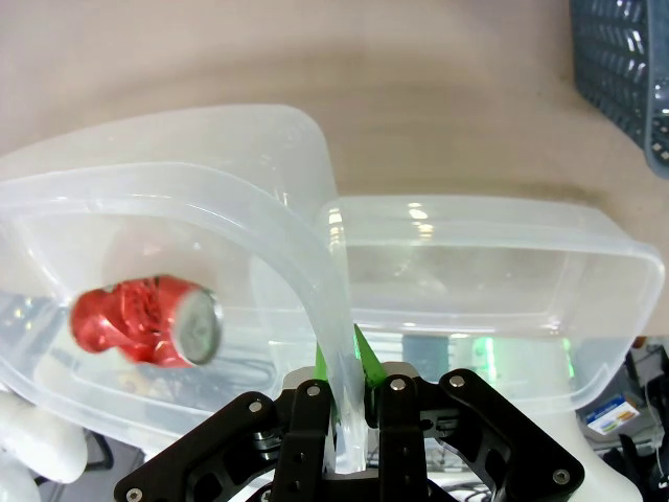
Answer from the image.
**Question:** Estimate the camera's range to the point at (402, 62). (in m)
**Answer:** About 0.256 m.

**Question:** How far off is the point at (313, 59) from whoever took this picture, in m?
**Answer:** Its depth is about 0.264 m.

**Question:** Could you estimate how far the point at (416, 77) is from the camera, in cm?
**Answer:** It's 26.1 cm away.

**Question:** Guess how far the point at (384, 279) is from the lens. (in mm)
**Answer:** The depth is 381 mm.

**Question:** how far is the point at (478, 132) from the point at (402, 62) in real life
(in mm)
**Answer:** I get 82 mm.

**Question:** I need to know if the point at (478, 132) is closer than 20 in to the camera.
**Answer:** yes

